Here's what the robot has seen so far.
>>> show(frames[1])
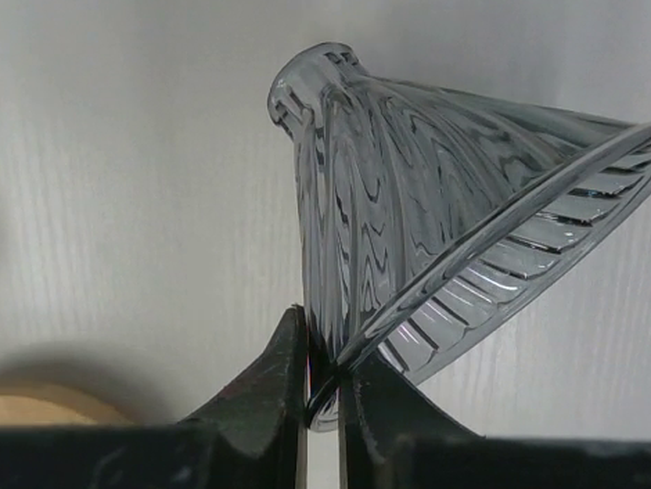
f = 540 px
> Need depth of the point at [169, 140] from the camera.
20.2 cm.
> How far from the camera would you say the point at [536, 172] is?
9.9 cm.
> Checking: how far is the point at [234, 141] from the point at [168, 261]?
5.4 cm.
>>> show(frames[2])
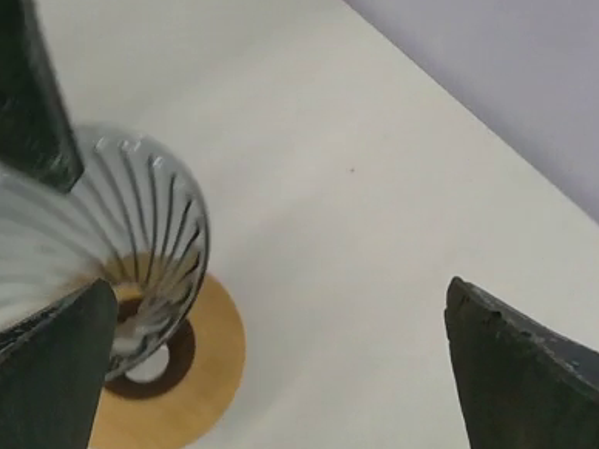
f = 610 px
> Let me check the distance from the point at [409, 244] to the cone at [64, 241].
37.8 cm.
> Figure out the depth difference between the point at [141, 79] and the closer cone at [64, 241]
34.1 cm.
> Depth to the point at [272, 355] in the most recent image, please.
50.7 cm.
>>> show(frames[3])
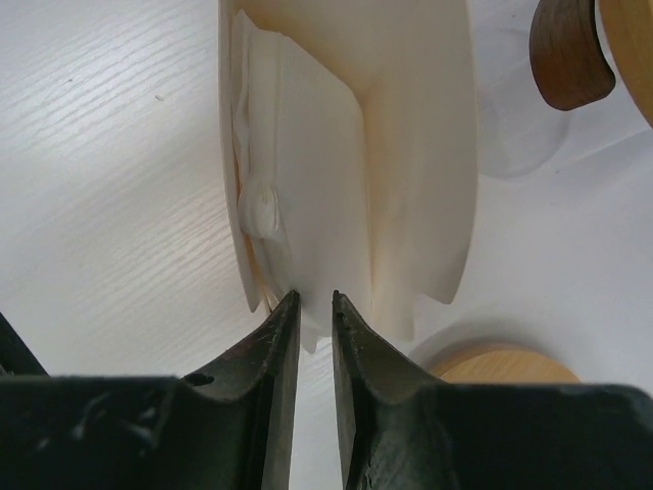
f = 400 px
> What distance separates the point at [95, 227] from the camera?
20.4 cm.
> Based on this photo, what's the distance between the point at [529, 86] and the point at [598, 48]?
11.6 cm.
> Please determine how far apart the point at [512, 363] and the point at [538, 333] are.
4.0 cm.
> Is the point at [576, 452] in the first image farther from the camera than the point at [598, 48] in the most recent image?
No.
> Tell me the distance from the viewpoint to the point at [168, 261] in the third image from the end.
21.5 cm.
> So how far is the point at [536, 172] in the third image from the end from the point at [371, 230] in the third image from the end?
3.3 cm.
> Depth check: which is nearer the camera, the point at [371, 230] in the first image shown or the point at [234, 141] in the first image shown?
The point at [371, 230] in the first image shown.
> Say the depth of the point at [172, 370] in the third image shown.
21.5 cm.
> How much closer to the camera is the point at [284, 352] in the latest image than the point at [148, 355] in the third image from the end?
13.4 cm.
